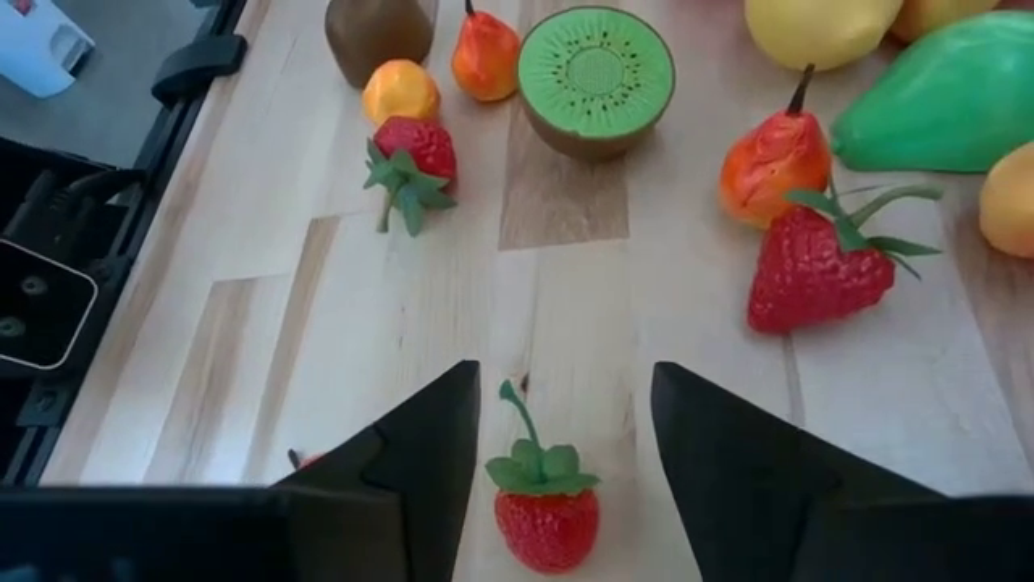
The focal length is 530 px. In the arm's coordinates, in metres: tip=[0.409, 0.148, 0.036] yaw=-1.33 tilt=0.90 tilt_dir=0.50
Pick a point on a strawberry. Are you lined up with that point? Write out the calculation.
Strawberry: pixel (546, 503)
Spot straight below the gripper: (606, 434)
Gap right in the image ≈ -0.013 m
Gap up in the image ≈ -0.019 m
Image right, in the arm's axes = (cos(yaw), sin(yaw)) = (cos(-1.33), sin(-1.33)) = (0.238, -0.971)
Image up, in the arm's axes = (-sin(yaw), cos(yaw)) = (0.971, 0.238)
Move = gap right × image right + gap up × image up = -0.013 × (0.238, -0.971) + (-0.019) × (0.971, 0.238) = (-0.022, 0.008) m
Goal = tip + move = (0.409, 0.148) + (-0.022, 0.008) = (0.387, 0.156) m
Length of the move = √((-0.022)² + 0.008²) = 0.023 m
Lined up (within 0.02 m)? 0.023 ≥ 0.02, so no
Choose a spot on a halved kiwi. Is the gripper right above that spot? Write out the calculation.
Halved kiwi: pixel (593, 65)
Spot straight below the gripper: (606, 434)
Gap right in the image ≈ 0.011 m (as if seen from straight overhead; perspective puts the point's pixel left of the landing spot)
Gap up in the image ≈ 0.108 m
Image right, in the arm's axes = (cos(yaw), sin(yaw)) = (cos(-1.33), sin(-1.33)) = (0.238, -0.971)
Image up, in the arm's axes = (-sin(yaw), cos(yaw)) = (0.971, 0.238)
Move = gap right × image right + gap up × image up = 0.011 × (0.238, -0.971) + 0.108 × (0.971, 0.238) = (0.107, 0.015) m
Goal = tip + move = (0.409, 0.148) + (0.107, 0.015) = (0.516, 0.163) m
Length of the move = √(0.107² + 0.015²) = 0.108 m
Lined up (within 0.02 m)? 0.108 ≥ 0.02, so no
